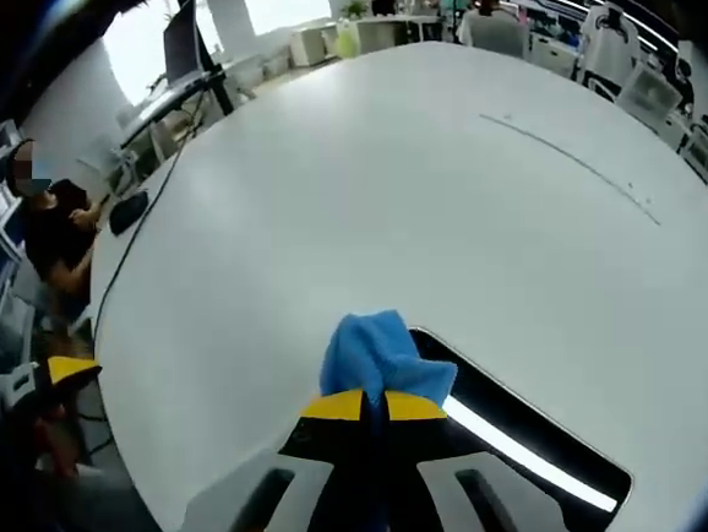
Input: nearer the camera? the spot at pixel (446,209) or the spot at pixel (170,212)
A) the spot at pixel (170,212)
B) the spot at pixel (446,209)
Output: B) the spot at pixel (446,209)
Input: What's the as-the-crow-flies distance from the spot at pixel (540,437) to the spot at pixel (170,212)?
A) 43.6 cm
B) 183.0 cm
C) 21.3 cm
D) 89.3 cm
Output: A) 43.6 cm
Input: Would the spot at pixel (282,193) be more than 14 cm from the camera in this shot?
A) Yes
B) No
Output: A) Yes
